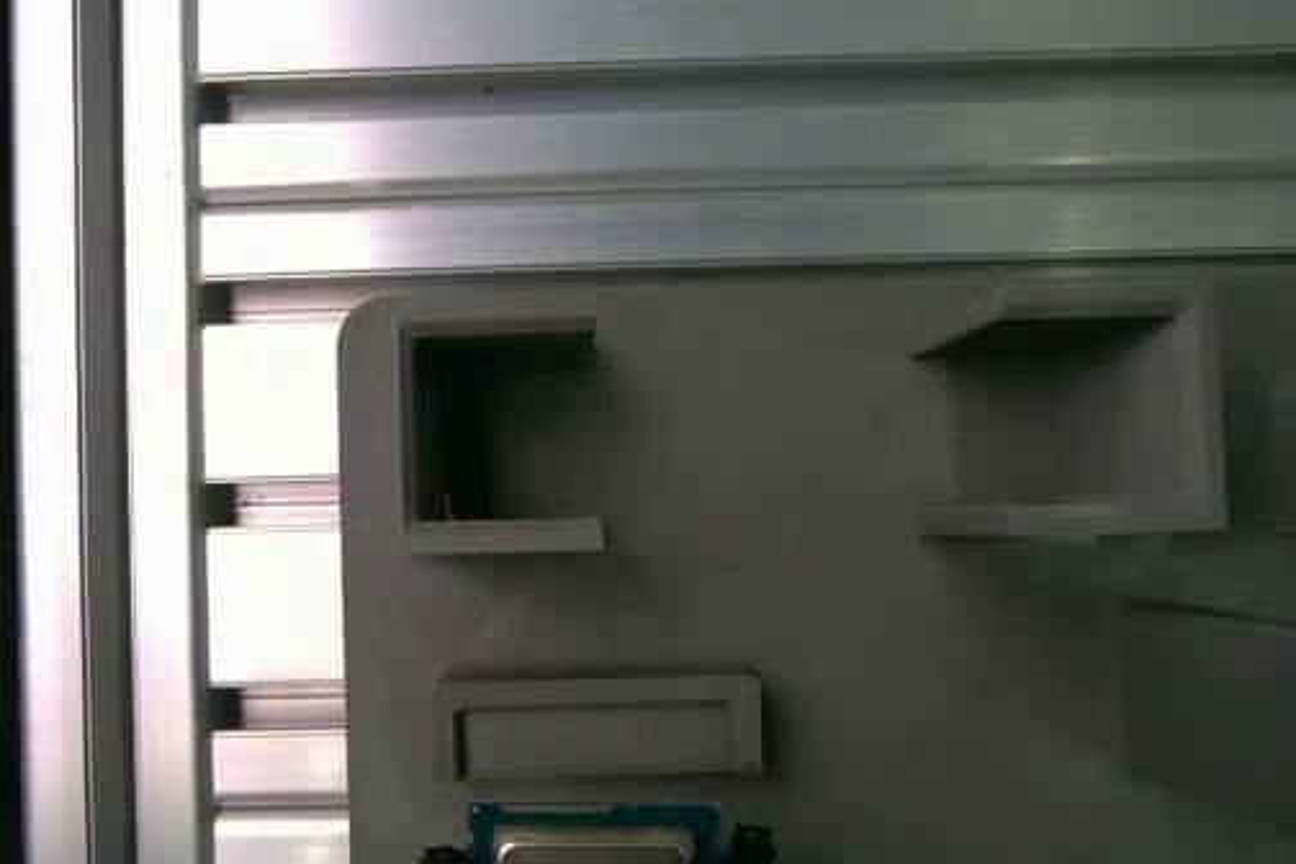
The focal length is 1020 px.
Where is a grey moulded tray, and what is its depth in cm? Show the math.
Position in the image: (1081, 384)
Opposite edges: (949, 412), (1219, 404)
Apparent size = √((1219 − 949)² + (412 − 404)²) = 270 px
Actual size ≈ 4.7 cm
Depth = focal length × actual size / apparent size = 1020 × 4.7 / 270 = 17.8 cm
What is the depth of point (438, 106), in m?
0.205
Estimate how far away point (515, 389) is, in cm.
19.4
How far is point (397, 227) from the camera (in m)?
0.202
